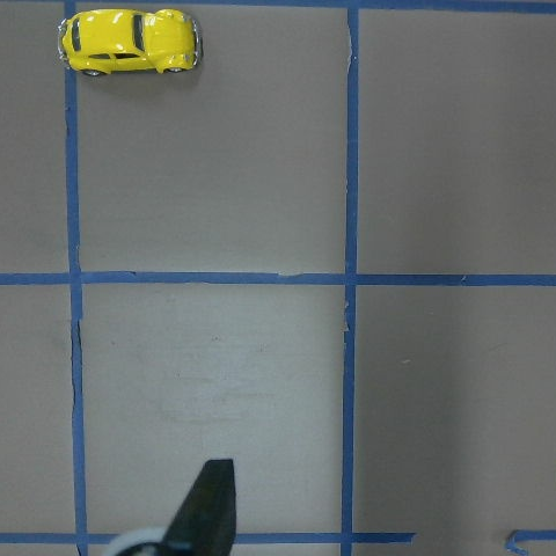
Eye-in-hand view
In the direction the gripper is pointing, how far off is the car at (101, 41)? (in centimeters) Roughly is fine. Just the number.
29
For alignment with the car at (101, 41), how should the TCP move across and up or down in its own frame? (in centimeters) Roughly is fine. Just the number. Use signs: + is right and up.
(-21, 22)
